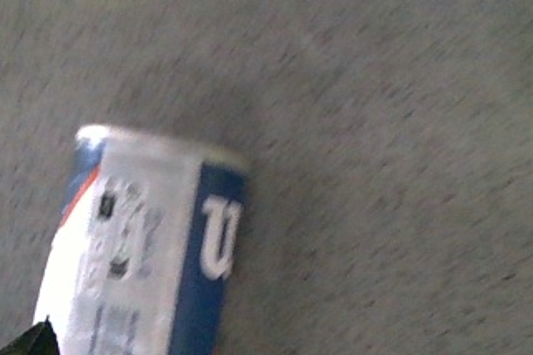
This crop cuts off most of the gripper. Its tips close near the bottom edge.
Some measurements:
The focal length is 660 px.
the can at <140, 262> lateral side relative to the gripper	left
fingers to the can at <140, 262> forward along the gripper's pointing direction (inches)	4.8
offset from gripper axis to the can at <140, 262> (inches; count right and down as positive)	(-2.2, 2.9)
